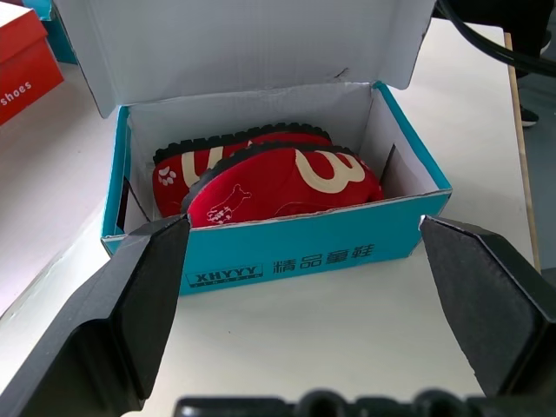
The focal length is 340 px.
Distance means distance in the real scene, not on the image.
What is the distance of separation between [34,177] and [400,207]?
0.313 meters

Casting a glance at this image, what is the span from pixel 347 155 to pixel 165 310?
196mm

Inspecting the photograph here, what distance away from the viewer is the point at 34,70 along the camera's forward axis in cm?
35.7

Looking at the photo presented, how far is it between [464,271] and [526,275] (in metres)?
0.015

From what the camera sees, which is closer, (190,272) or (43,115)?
(190,272)

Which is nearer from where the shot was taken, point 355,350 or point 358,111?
point 355,350

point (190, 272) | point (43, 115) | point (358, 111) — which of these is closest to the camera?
point (190, 272)

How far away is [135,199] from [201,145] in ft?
0.214

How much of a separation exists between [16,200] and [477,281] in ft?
1.141

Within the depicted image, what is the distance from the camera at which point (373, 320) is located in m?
0.229

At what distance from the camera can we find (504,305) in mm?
67

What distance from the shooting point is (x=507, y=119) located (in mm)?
358

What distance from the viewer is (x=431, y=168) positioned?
21.7 cm

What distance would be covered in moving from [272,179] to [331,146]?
5.7cm

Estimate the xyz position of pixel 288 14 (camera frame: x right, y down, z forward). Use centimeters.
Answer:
(0.8, -13.1, 22.5)

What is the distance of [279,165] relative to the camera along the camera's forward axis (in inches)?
8.76

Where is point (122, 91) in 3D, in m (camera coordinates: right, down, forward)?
(-0.111, -0.086, 0.245)

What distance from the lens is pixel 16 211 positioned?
28.6 centimetres

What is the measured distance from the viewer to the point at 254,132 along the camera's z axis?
0.267 meters

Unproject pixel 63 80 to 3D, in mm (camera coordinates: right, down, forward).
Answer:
(-248, -153, 394)

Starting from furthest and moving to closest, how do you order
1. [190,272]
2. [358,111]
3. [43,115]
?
[43,115] → [358,111] → [190,272]

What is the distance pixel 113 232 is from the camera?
189 millimetres
